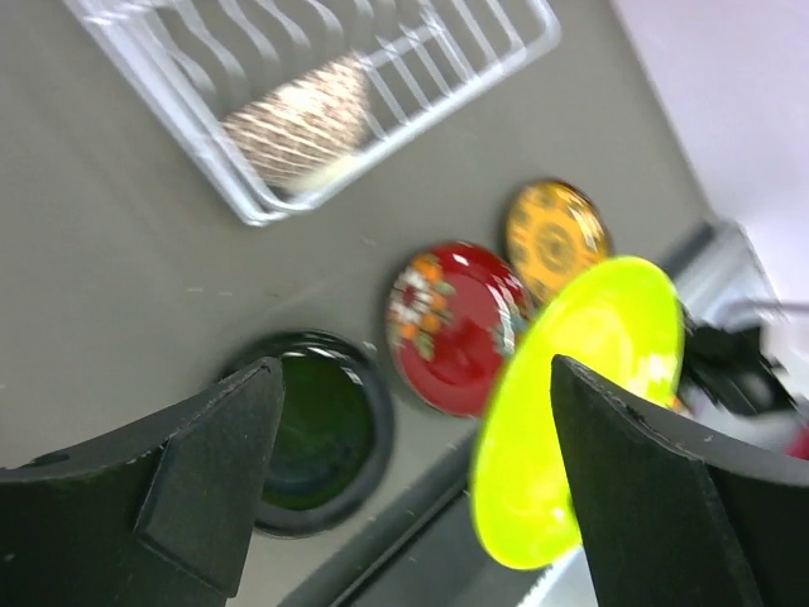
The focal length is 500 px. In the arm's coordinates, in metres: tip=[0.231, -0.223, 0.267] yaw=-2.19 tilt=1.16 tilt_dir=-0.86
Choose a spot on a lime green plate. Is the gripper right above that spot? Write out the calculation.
Lime green plate: at (616, 319)
Where the gripper would land: (255, 396)
Error right in the image ≈ 0.123 m
Error up in the image ≈ 0.031 m
Image right, in the arm's axes = (cos(yaw), sin(yaw)) = (cos(-2.19), sin(-2.19)) = (-0.580, -0.814)
Image up, in the arm's axes = (-sin(yaw), cos(yaw)) = (0.814, -0.580)
Move = error right · image right + error up · image up = 0.123 · (-0.580, -0.814) + 0.031 · (0.814, -0.580) = (-0.046, -0.118) m
New position = tip + move = (0.231, -0.223) + (-0.046, -0.118) = (0.185, -0.341) m
Length of the move = √((-0.046)² + (-0.118)²) = 0.127 m
Lined up (within 0.02 m)? 0.127 ≥ 0.02, so no
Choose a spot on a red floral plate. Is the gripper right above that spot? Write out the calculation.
Red floral plate: at (459, 306)
Where the gripper would land: (255, 396)
Error right in the image ≈ 0.176 m
Error up in the image ≈ 0.085 m
Image right, in the arm's axes = (cos(yaw), sin(yaw)) = (cos(-2.19), sin(-2.19)) = (-0.580, -0.814)
Image up, in the arm's axes = (-sin(yaw), cos(yaw)) = (0.814, -0.580)
Move = error right · image right + error up · image up = 0.176 · (-0.580, -0.814) + 0.085 · (0.814, -0.580) = (-0.033, -0.193) m
New position = tip + move = (0.231, -0.223) + (-0.033, -0.193) = (0.198, -0.416) m
Length of the move = √((-0.033)² + (-0.193)²) = 0.196 m
Lined up (within 0.02 m)? 0.196 ≥ 0.02, so no
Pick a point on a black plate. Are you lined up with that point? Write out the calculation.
Black plate: at (330, 458)
Where the gripper would land: (255, 396)
Error right in the image ≈ 0.058 m
Error up in the image ≈ -0.046 m
Image right, in the arm's axes = (cos(yaw), sin(yaw)) = (cos(-2.19), sin(-2.19)) = (-0.580, -0.814)
Image up, in the arm's axes = (-sin(yaw), cos(yaw)) = (0.814, -0.580)
Move = error right · image right + error up · image up = 0.058 · (-0.580, -0.814) + (-0.046) · (0.814, -0.580) = (-0.071, -0.021) m
New position = tip + move = (0.231, -0.223) + (-0.071, -0.021) = (0.160, -0.244) m
Length of the move = √((-0.071)² + (-0.021)²) = 0.074 m
Lined up (within 0.02 m)? 0.074 ≥ 0.02, so no
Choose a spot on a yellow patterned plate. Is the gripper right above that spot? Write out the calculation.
Yellow patterned plate: at (558, 237)
Where the gripper would land: (255, 396)
Error right in the image ≈ 0.308 m
Error up in the image ≈ 0.178 m
Image right, in the arm's axes = (cos(yaw), sin(yaw)) = (cos(-2.19), sin(-2.19)) = (-0.580, -0.814)
Image up, in the arm's axes = (-sin(yaw), cos(yaw)) = (0.814, -0.580)
Move = error right · image right + error up · image up = 0.308 · (-0.580, -0.814) + 0.178 · (0.814, -0.580) = (-0.034, -0.354) m
New position = tip + move = (0.231, -0.223) + (-0.034, -0.354) = (0.197, -0.577) m
Length of the move = √((-0.034)² + (-0.354)²) = 0.356 m
Lined up (within 0.02 m)? 0.356 ≥ 0.02, so no
